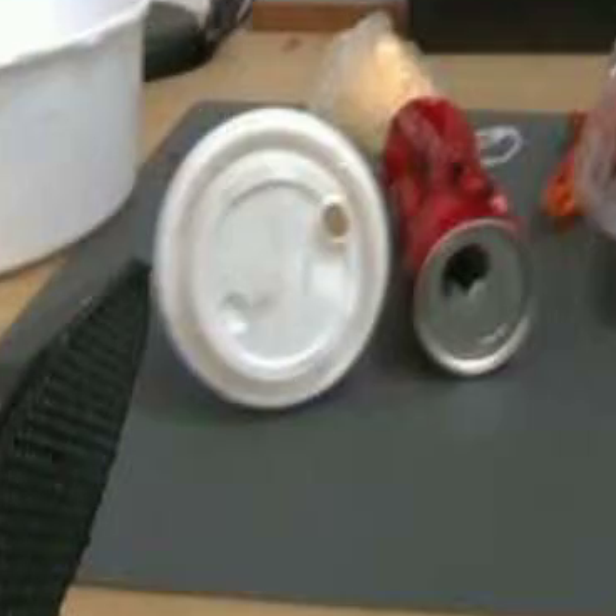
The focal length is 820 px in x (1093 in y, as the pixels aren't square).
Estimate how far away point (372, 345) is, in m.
0.362
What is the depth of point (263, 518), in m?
0.279
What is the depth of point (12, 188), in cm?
39.8
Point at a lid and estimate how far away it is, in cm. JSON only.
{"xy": [272, 265], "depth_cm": 30.8}
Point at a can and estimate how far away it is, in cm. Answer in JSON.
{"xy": [461, 236], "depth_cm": 33.0}
